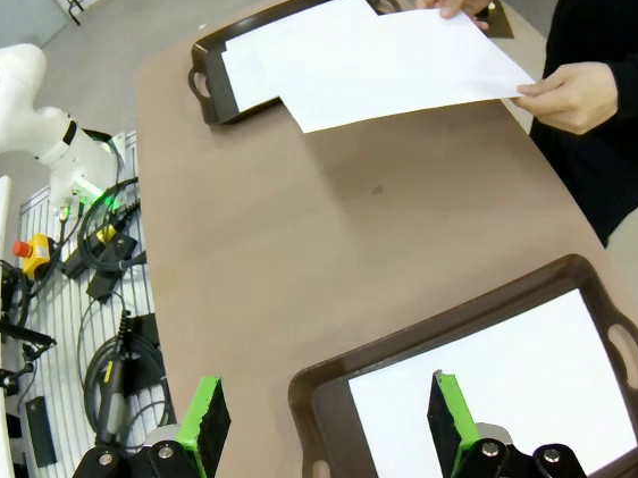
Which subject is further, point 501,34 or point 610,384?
point 501,34

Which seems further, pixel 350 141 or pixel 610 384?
pixel 350 141

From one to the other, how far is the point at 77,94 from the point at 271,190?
2.376 m

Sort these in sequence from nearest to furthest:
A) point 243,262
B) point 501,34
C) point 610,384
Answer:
point 610,384 → point 243,262 → point 501,34

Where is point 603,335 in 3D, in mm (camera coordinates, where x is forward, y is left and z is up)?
(359, -304, -98)

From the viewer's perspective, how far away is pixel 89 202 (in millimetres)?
784

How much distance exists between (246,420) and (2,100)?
0.667m

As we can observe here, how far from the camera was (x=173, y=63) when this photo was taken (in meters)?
0.730

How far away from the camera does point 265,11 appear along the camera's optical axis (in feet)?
2.215

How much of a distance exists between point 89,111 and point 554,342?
2433 mm

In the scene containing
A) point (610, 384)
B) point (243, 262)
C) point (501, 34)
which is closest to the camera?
point (610, 384)

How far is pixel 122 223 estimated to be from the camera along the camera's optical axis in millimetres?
680

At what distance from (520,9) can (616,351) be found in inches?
75.13

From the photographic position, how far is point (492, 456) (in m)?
0.083

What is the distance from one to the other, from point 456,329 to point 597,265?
0.574ft

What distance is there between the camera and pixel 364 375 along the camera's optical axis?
0.429 meters

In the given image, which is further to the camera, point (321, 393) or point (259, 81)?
point (259, 81)

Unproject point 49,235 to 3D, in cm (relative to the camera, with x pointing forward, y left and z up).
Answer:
(83.7, 63.7, 1.7)

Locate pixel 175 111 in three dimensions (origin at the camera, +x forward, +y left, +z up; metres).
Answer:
(0.661, 0.245, 0.221)

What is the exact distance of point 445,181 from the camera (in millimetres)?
468

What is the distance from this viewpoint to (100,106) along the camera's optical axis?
2017 millimetres

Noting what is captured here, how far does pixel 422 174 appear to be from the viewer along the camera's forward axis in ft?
1.574

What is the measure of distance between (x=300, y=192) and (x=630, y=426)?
0.482 metres
